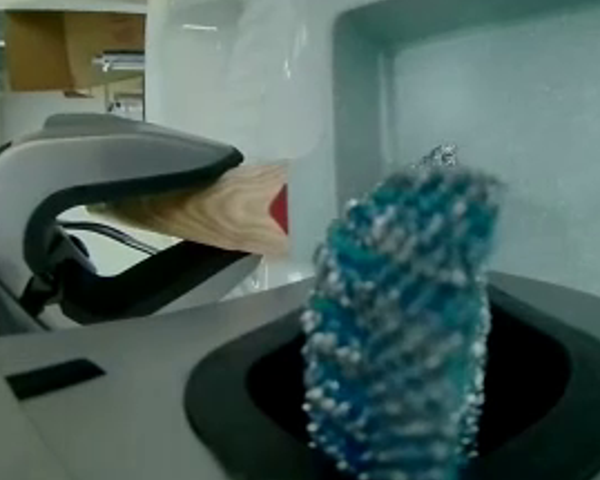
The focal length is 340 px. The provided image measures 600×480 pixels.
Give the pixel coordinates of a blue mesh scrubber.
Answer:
[402, 324]

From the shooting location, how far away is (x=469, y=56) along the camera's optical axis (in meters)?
0.110

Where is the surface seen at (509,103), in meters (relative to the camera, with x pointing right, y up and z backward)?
(0.079, 0.048, -0.105)

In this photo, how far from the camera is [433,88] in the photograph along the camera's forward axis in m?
0.124

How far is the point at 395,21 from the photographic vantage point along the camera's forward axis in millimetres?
111

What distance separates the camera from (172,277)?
6.19 inches

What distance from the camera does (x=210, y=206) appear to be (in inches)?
5.80

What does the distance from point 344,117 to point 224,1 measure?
0.196m

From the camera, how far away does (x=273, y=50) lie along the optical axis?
7.13 inches

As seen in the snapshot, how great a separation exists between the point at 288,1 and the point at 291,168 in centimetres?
10.1

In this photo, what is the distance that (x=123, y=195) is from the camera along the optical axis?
0.132m

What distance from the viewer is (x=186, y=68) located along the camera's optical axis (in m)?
0.308

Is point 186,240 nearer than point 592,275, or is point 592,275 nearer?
point 592,275

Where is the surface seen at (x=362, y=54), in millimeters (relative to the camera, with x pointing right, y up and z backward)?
(23, 77, -128)

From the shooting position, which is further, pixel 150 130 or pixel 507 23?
pixel 150 130

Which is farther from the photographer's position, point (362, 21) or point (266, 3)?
point (266, 3)

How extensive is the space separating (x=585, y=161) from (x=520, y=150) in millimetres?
25

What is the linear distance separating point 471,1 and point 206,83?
0.259 meters
